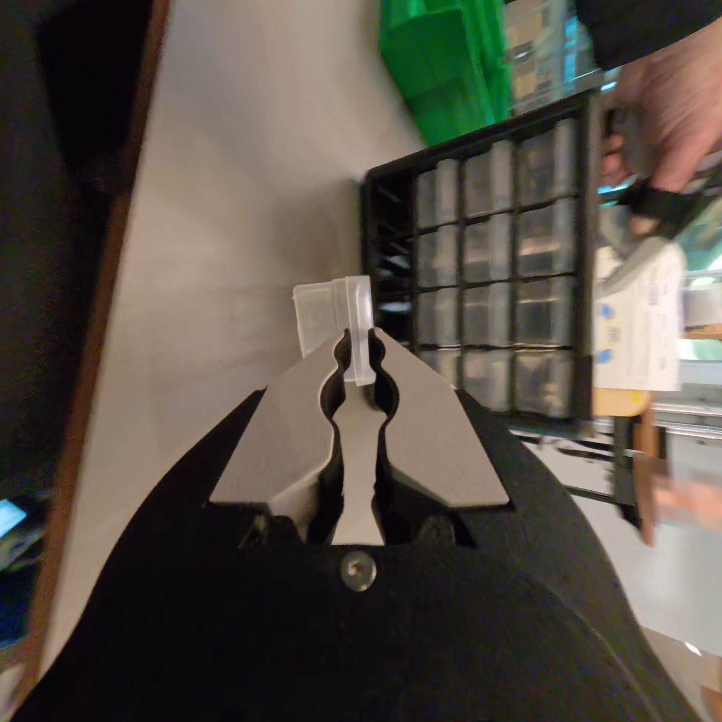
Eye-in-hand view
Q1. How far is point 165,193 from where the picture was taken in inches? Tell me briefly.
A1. Roughly 7 inches.

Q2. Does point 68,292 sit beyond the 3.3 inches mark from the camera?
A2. Yes

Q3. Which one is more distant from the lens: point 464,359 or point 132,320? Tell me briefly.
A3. Point 464,359, it's more distant.

